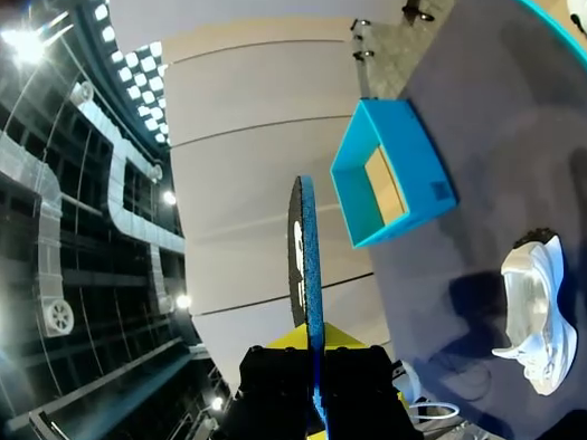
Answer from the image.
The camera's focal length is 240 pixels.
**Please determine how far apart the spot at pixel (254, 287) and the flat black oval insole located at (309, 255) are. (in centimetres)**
167.8 centimetres

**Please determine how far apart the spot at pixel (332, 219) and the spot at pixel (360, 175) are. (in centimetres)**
114.8 centimetres

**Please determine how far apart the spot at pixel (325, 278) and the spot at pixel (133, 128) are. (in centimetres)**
559.6 centimetres

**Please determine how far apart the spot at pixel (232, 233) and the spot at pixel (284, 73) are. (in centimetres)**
148.4 centimetres

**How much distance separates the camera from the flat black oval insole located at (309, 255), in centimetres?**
10.5 centimetres

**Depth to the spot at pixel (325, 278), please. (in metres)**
1.712 metres

